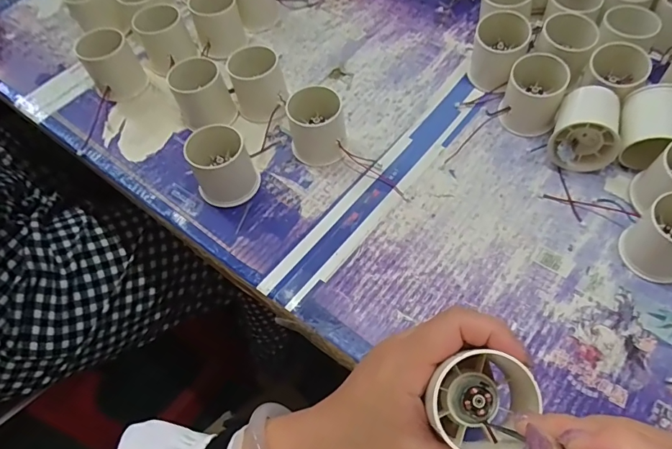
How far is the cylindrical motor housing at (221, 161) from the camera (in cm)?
41.0
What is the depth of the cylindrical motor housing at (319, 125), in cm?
42.5
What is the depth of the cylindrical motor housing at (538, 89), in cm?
42.3
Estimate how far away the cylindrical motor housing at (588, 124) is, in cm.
40.4
